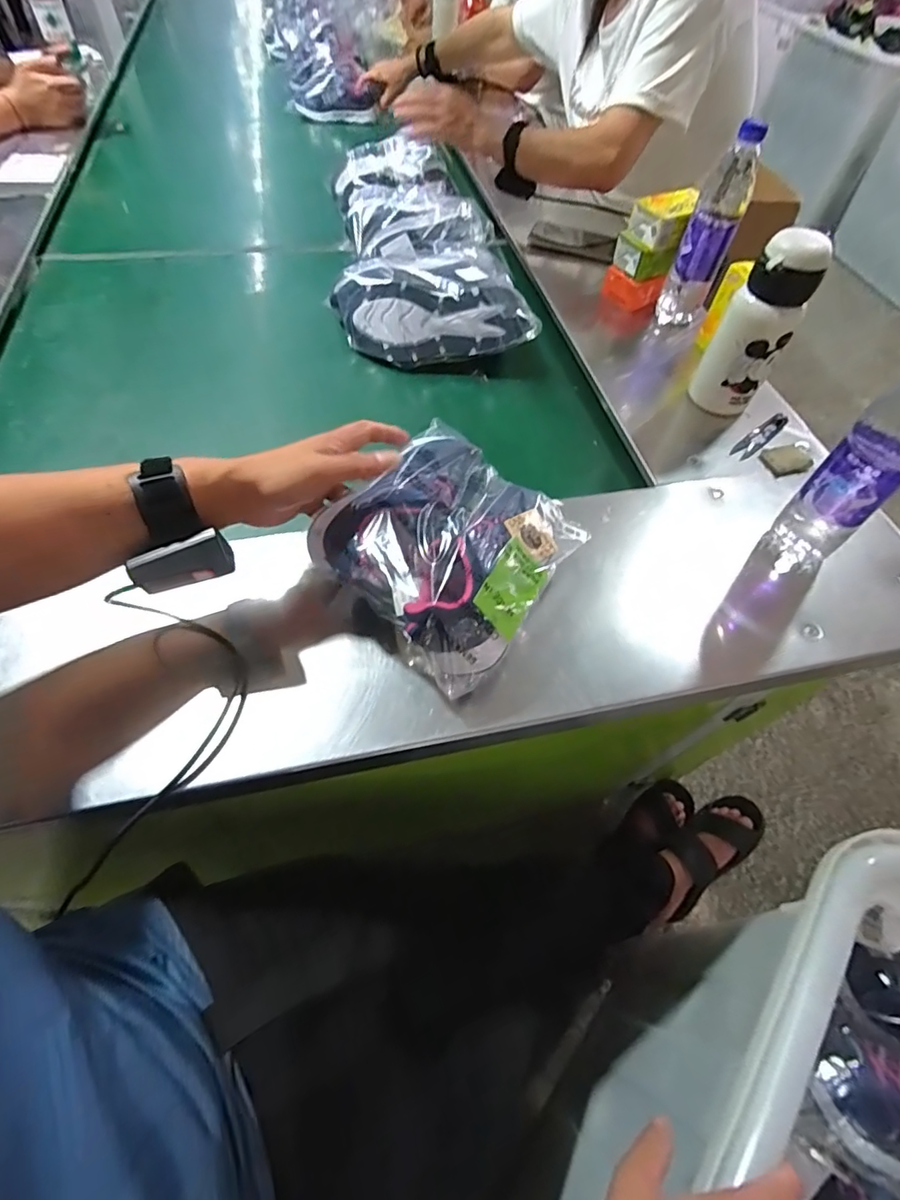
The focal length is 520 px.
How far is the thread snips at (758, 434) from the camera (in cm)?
66.3
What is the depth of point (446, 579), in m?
0.42
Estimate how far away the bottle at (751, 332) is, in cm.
61.1
